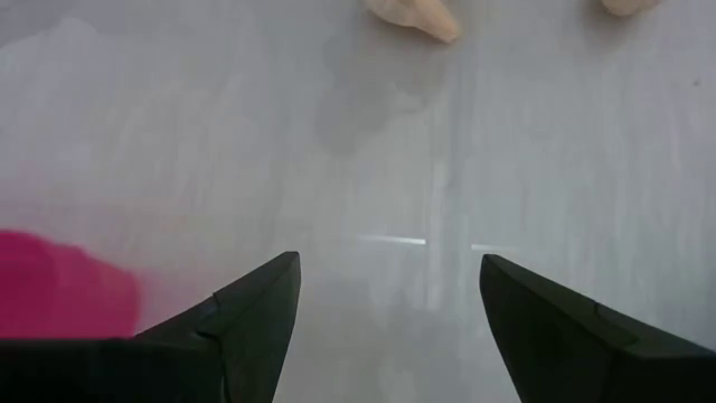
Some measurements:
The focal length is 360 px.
1. The point at x=245, y=76 — depth in metres?
0.212
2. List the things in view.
Two dark gripper fingers, a bright pink object and two beige objects are in view on a pale grey surface.
3. I want to know how far the pink tray at pixel x=56, y=279 is from the camera. [metres]
0.134
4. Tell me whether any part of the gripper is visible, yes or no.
Yes, its dark fingers are visible.
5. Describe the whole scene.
A pale grey, slightly shiny surface fills most of the view, with two dark gripper fingers reaching in from the bottom. A bright pink object is partly visible at the left edge. Two beige objects are cut off by the top edge, one near the middle and one toward the right.
